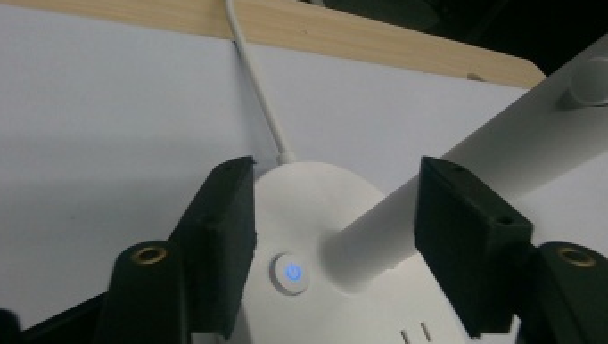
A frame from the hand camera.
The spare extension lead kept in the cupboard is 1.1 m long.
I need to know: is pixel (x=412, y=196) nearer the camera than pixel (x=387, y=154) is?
Yep.

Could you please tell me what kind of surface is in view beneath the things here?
A white-covered table with a wooden edge.

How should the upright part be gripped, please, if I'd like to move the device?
Please grip the slanted post gently and firmly, keeping clear of the button and making sure the cord isn't pulled.

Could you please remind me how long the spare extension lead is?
The spare extension lead is 1.1 m long.

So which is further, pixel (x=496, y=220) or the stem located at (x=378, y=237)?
The stem located at (x=378, y=237).

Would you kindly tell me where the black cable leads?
The cable is white, and runs over the table's edge.

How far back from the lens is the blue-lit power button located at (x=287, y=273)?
14.4 centimetres.

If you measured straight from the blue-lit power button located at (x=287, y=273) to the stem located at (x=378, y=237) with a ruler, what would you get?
3.6 centimetres.

